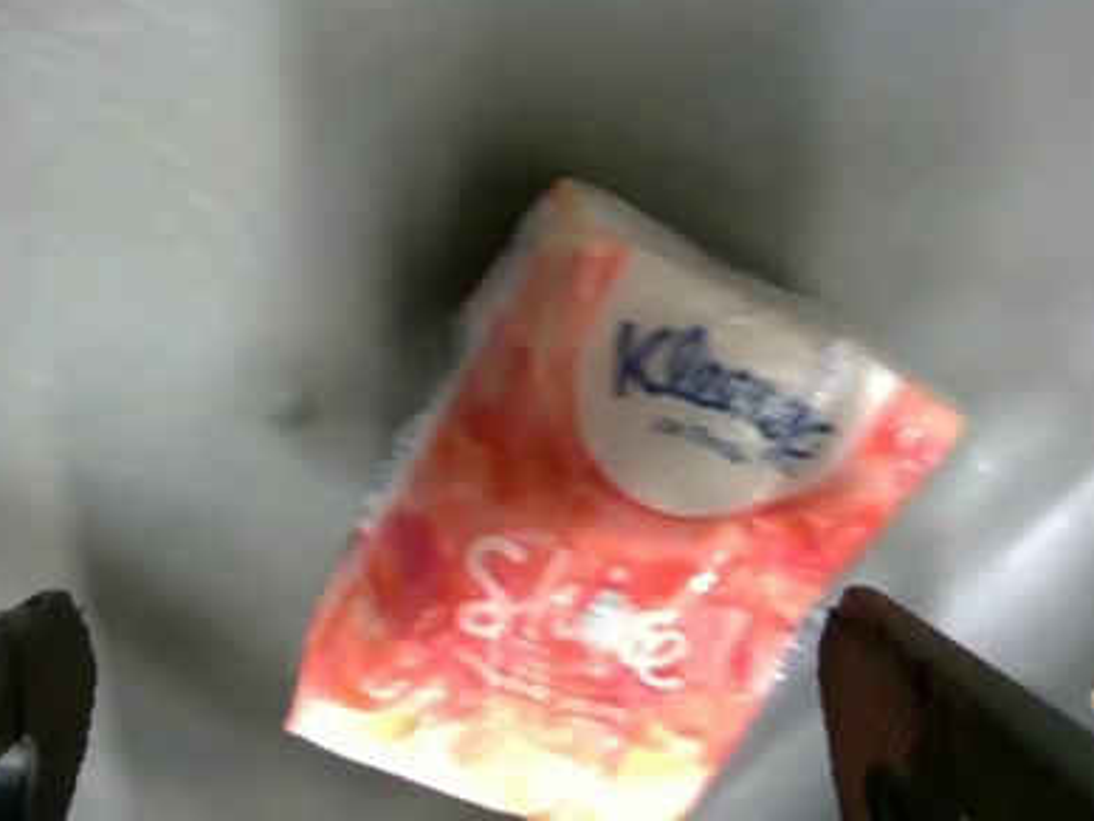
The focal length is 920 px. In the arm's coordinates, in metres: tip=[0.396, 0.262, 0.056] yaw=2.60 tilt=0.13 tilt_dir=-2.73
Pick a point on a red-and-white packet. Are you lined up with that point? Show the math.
Red-and-white packet: pixel (669, 452)
Spot straight below the gripper: (446, 564)
Offset right in the image ≈ 0.025 m
Offset up in the image ≈ 0.015 m
Image right, in the arm's axes = (cos(yaw), sin(yaw)) = (cos(2.60), sin(2.60)) = (-0.857, 0.516)
Image up, in the arm's axes = (-sin(yaw), cos(yaw)) = (-0.516, -0.857)
Move = offset right × image right + offset up × image up = 0.025 × (-0.857, 0.516) + 0.015 × (-0.516, -0.857) = (-0.029, 0.000) m
Goal = tip + move = (0.396, 0.262) + (-0.029, 0.000) = (0.367, 0.262) m
Distance to move = √((-0.029)² + 0.000²) = 0.029 m
Lined up (within 0.02 m)? 0.029 ≥ 0.02, so no
